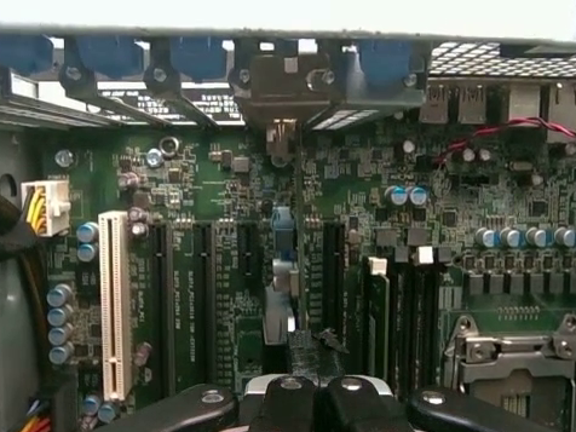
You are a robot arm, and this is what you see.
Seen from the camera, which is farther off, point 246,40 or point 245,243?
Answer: point 245,243
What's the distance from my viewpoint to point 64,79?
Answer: around 11.2 cm
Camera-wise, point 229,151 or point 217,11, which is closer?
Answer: point 217,11
